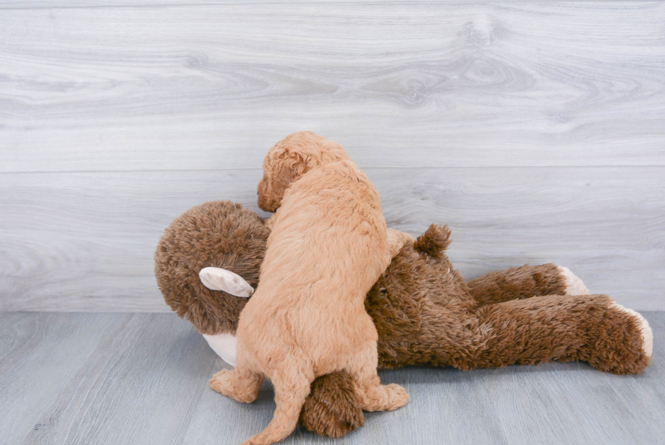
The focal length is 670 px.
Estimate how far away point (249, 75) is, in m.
0.867
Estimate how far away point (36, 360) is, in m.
0.867
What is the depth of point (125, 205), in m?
0.927
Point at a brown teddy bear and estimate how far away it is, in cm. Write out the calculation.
Position in the image: (402, 310)
Opposite edges: (155, 272), (650, 344)
Apparent size = sqrt((650 - 155)^2 + (344 - 272)^2) = 500 px
Actual size: about 60.0 cm
Distance = focal length * actual size / apparent size = 670 * 60.0 / 500 = 80.4 cm
